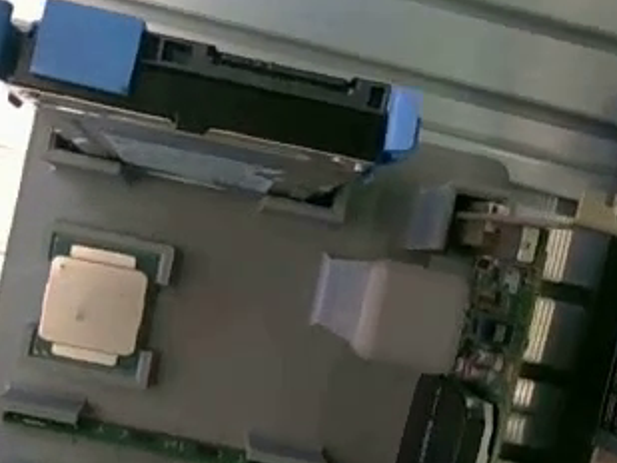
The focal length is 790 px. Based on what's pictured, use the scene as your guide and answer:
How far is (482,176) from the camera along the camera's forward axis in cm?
37.2

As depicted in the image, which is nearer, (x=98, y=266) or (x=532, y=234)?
(x=532, y=234)

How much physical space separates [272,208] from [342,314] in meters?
0.078

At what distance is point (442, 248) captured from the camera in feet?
1.084

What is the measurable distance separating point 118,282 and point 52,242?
0.034 m

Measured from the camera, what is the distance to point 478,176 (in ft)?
1.220

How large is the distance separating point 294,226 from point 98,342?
10.2 cm

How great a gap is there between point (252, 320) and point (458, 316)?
147 mm

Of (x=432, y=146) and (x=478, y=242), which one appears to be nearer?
(x=478, y=242)

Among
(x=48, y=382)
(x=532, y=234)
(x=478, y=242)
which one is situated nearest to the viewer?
(x=532, y=234)

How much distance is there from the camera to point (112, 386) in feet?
1.136

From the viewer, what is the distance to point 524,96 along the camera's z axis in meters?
0.384

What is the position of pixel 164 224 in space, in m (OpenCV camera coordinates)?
(-0.065, -0.003, 0.352)

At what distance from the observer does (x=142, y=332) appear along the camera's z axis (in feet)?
1.133

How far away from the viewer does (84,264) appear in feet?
1.095

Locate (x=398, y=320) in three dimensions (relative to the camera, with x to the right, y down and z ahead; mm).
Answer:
(25, 25, 225)

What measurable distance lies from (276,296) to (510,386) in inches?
4.47

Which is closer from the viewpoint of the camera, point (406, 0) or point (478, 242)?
point (478, 242)

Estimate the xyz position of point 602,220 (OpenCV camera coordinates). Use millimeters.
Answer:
(91, -3, 254)

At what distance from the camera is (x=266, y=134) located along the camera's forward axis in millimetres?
211

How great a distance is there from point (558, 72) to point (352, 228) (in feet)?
0.405

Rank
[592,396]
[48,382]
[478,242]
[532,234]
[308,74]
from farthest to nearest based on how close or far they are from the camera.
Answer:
1. [592,396]
2. [48,382]
3. [478,242]
4. [532,234]
5. [308,74]

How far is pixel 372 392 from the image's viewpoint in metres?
0.362
